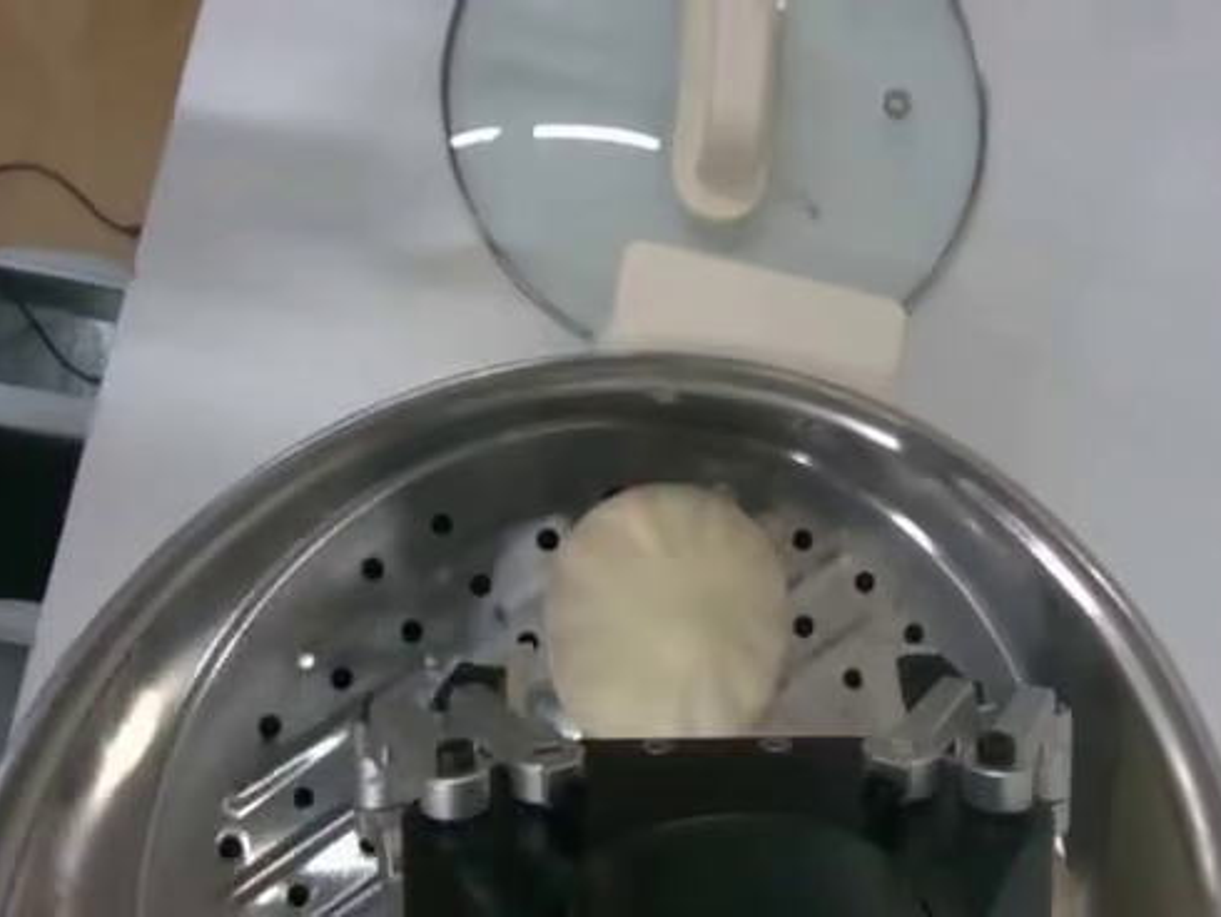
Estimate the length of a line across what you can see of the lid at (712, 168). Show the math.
Real span ≈ 27.3 cm
Edge pixels: (454, 168), (980, 168)
Span in pixels = 980 − 454 = 526 px
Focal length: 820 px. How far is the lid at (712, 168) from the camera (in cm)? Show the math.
Distance from the camera = focal length × real span / span in pixels = 820 × 27.3 / 526 = 42.6 cm
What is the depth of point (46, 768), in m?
0.230
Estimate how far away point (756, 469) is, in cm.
26.4
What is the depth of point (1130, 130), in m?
0.445
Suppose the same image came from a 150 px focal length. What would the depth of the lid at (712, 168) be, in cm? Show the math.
Distance from the camera = focal length × real span / span in pixels = 150 × 27.3 / 526 = 7.8 cm
